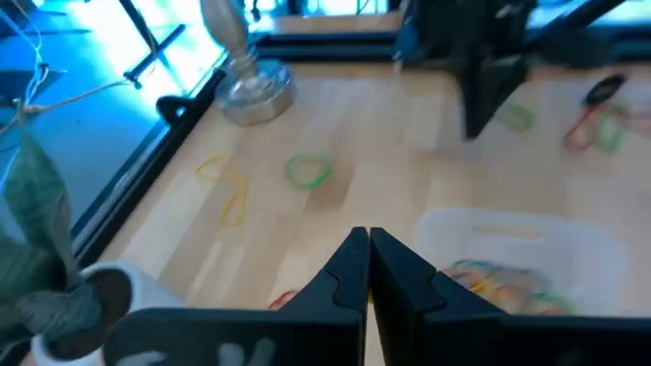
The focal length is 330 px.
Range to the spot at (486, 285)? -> 29.5 cm
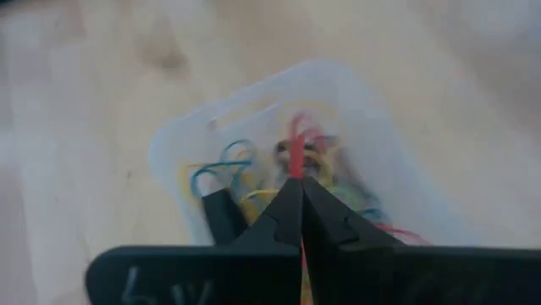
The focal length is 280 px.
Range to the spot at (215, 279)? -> 3.5 cm
